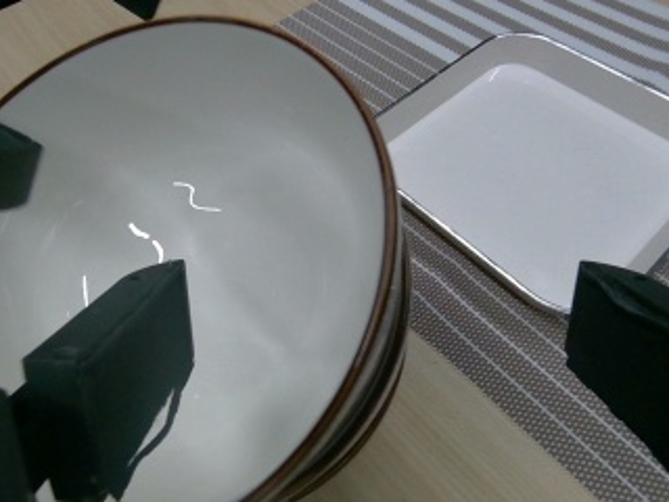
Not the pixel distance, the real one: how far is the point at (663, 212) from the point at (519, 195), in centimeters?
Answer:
approx 7.1 centimeters
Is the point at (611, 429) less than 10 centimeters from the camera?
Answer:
nope
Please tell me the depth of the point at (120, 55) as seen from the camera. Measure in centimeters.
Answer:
Around 12.7 centimeters.
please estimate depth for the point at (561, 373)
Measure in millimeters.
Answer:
Roughly 190 millimeters from the viewpoint.
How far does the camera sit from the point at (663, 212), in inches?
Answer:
I'd say 8.9 inches.
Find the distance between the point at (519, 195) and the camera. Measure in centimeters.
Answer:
It's 23.7 centimeters away.
